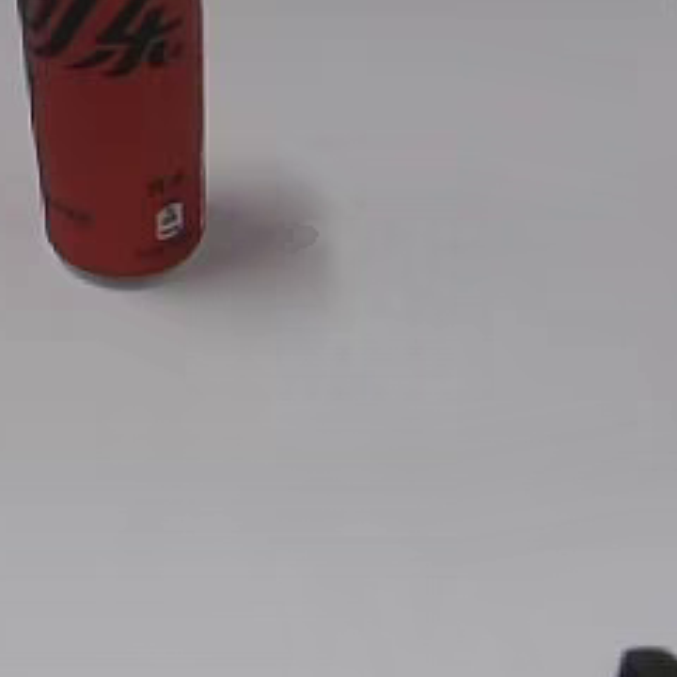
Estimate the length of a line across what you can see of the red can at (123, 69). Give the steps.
Real size ≈ 5.4 cm
Opposite edges: (26, 71), (204, 68)
Size in the image = √((204 − 26)² + (71 − 68)²) = 178 px
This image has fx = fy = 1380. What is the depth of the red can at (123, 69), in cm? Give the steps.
Depth = focal length × real size ÷ size in the image = 1380 × 5.4 ÷ 178 = 41.9 cm
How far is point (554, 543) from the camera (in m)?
0.410
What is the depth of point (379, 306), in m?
0.470
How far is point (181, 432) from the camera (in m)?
0.430
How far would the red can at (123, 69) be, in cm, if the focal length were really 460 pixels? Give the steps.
Depth = focal length × real size ÷ size in the image = 460 × 5.4 ÷ 178 = 14.0 cm
